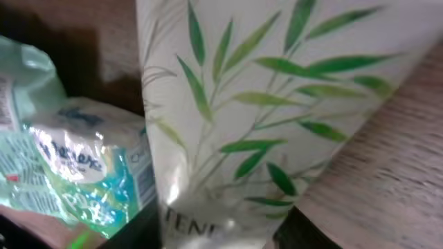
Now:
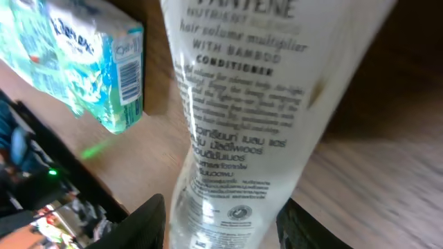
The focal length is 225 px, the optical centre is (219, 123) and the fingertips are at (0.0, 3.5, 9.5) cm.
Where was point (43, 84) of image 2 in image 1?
[26, 203]
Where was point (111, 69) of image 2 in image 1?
[127, 183]
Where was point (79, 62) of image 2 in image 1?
[82, 182]
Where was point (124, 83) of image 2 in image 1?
[143, 190]
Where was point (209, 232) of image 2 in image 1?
out of view
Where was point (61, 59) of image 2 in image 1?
[54, 180]
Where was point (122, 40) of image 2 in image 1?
[136, 146]
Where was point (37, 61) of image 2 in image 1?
[16, 179]
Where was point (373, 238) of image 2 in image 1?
out of view
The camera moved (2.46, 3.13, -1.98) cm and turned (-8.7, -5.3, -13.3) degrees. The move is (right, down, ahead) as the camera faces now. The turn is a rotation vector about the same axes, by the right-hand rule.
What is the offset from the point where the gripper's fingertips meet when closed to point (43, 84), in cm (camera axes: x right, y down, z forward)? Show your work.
Same point in image 1: (26, 203)
Lens distortion: small
Corrected for the turn = (26, 203) rotated by (8.7, 5.3, 13.3) degrees = (56, 123)
Disparity in y = 123 - 84 = 39 px
Pixels from centre = 123 - 123 = 0 px
Depth = (focal length * move down - pixels from centre * move ahead) / disparity = (225 * 3.13 - 0 * (-1.98)) / 39 = (704.25 - 0) / 39 = 704.25 / 39 = 18.1 cm
Right of the camera ~ -14.3 cm
Down from the camera ~ -3.2 cm
From the fingertips = (right, down, depth) - fingertips = (-14.3, -3.2, 18.1) - (0.0, 3.5, 9.5) = (-14.3, -6.7, 8.6) cm
Between the fingers? no
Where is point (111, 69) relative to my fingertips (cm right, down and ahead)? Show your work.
Same point in image 1: (127, 183)
Lens distortion: small
Corrected for the turn = (127, 183) rotated by (8.7, 5.3, 13.3) degrees = (145, 127)
Disparity in y = 127 - 69 = 58 px
Pixels from centre = 127 - 123 = 4 px
Depth = (focal length * move down - pixels from centre * move ahead) / disparity = (225 * 3.13 - 4 * (-1.98)) / 58 = (704.25 - (-7.92)) / 58 = 712.17 / 58 = 12.3 cm
Right of the camera = (x - centre x) * depth / focal length = (111 - 219) * 12.3 / 225 = -5.9 cm
Down from the camera = (y - centre y) * depth / focal length = (69 - 123) * 12.3 / 225 = -3.0 cm
From the fingertips = (right, down, depth) - fingertips = (-5.9, -3.0, 12.3) - (0.0, 3.5, 9.5) = (-5.9, -6.5, 2.8) cm
Between the fingers? no
